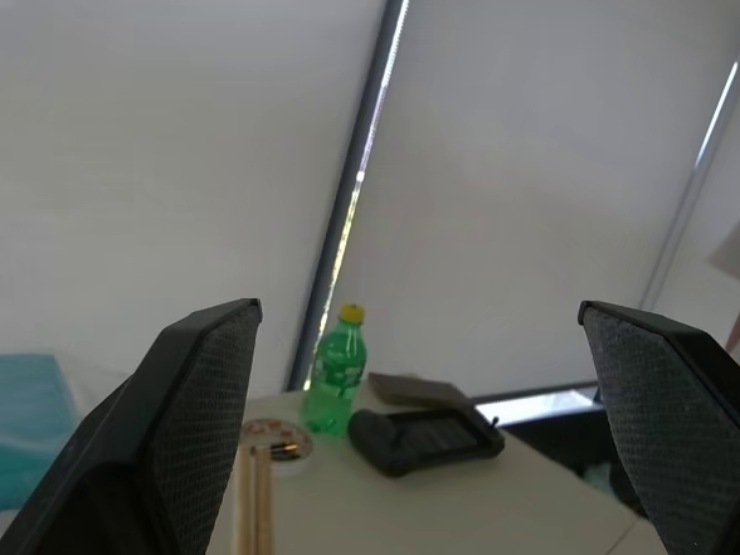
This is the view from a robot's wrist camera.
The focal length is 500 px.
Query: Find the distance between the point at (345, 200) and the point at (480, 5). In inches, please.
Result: My estimate is 17.9 inches.
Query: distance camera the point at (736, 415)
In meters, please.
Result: I'd estimate 0.062 meters.
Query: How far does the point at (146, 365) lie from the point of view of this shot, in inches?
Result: It's roughly 2.7 inches from the lens.
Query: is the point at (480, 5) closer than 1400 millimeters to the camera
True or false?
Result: true
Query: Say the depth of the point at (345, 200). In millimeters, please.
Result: Depth: 933 millimeters.
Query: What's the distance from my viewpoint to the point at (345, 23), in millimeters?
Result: 815 millimeters from the camera.
